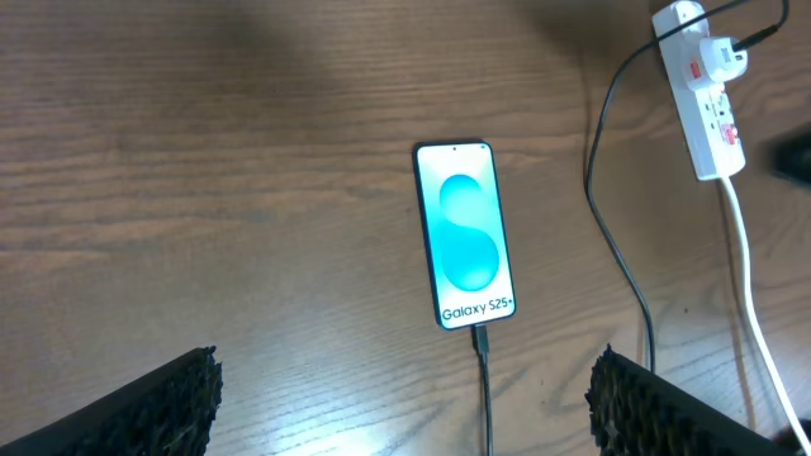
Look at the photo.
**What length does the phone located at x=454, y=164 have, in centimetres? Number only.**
16

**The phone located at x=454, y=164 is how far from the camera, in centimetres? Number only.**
36

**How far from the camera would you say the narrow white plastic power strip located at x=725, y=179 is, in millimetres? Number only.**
475

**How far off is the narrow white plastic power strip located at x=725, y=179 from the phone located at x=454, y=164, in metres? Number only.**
0.35

